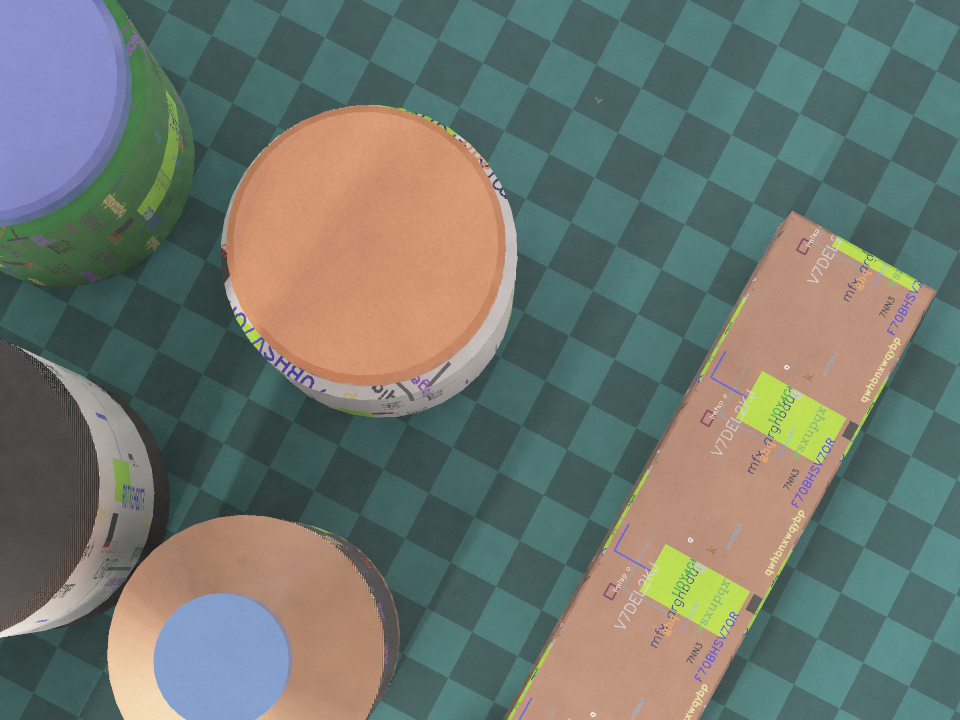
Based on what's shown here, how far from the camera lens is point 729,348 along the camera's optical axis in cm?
78.9

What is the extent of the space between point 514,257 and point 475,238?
0.072 ft

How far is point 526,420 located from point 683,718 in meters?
0.103

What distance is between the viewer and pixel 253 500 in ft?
2.705

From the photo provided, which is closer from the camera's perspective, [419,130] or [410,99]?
[419,130]

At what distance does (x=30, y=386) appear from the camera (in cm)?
63.4

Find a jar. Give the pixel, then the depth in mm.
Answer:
(371,259), 714 mm

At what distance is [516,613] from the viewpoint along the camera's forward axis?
32.36 inches

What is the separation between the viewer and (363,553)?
823 mm

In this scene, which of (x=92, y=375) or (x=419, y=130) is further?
(x=92, y=375)

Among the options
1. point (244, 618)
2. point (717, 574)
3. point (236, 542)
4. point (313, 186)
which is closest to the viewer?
point (244, 618)

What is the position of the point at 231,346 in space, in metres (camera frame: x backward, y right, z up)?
(-0.828, -0.073, 0.004)

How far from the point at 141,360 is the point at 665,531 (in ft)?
0.540

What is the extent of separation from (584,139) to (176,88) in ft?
0.400

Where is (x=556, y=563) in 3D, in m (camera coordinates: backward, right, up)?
(-0.823, 0.022, -0.060)

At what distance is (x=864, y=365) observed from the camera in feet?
2.588

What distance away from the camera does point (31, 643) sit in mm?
822

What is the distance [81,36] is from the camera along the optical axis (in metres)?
0.692
